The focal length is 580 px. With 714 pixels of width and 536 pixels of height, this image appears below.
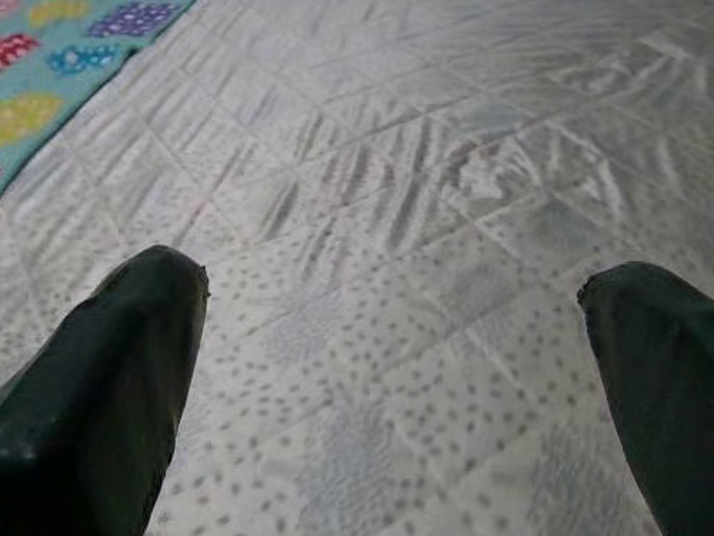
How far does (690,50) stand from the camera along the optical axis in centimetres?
79.1

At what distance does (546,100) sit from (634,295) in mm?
693

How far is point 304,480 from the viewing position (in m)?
0.40

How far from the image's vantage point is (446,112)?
2.337 ft

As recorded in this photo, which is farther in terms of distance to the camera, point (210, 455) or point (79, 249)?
point (79, 249)

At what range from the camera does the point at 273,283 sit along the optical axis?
53.1 centimetres

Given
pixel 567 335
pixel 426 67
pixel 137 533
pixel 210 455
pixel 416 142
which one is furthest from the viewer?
pixel 426 67

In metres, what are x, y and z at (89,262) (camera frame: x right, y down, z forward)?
(-0.264, -0.005, 0.570)

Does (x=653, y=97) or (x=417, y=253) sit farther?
(x=653, y=97)

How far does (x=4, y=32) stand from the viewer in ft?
3.17

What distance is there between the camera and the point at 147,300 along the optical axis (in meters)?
0.08

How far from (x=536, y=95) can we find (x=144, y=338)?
73.7cm

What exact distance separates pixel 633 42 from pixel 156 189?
0.67m

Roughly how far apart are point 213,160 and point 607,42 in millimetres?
574

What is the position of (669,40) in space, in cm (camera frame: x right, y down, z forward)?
(43.5, -31.7, 81.3)

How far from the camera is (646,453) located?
8.5cm

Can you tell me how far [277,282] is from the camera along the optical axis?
20.94 inches

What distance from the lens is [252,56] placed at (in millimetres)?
848

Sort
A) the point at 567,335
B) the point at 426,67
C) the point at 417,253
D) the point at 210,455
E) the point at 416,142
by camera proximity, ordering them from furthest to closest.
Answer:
the point at 426,67 → the point at 416,142 → the point at 417,253 → the point at 567,335 → the point at 210,455

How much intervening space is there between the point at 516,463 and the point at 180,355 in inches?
14.27

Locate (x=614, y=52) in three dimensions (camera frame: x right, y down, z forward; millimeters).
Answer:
(353, -296, 799)

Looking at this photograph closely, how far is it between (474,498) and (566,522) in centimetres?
5.8

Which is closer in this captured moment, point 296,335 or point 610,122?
point 296,335
